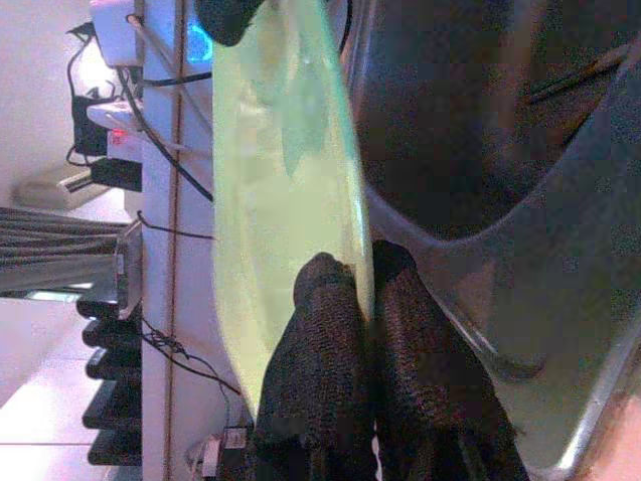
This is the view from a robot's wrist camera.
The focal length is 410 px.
Q1. Would you say point (532, 277) sits under 80 mm away from the camera? Answer yes or no.
A1. no

Q2. In this picture, how far from the camera is point (278, 188)? (in mm)
A2. 187 mm

Q3. Tell me which of point (507, 68) and point (621, 260) is more distant from the lens.
A3. point (507, 68)

Q4. Depth reading at point (258, 155)? (in mm)
A4. 198 mm

Q5. Does point (244, 108) sit beyond the 100 mm mark from the camera? Answer yes or no.
A5. yes

